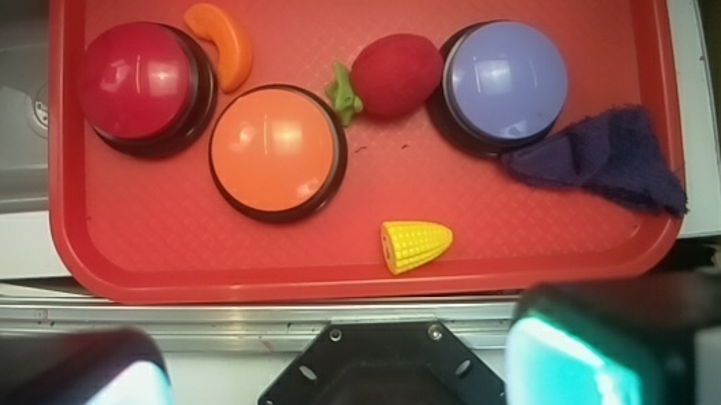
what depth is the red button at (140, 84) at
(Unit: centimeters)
approximately 26.1 centimeters
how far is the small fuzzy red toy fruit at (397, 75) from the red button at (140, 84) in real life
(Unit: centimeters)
approximately 15.0 centimeters
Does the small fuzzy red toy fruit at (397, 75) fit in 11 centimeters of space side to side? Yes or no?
yes
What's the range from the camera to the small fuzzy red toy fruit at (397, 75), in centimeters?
approximately 25.5 centimeters
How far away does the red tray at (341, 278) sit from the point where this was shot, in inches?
approximately 11.1 inches
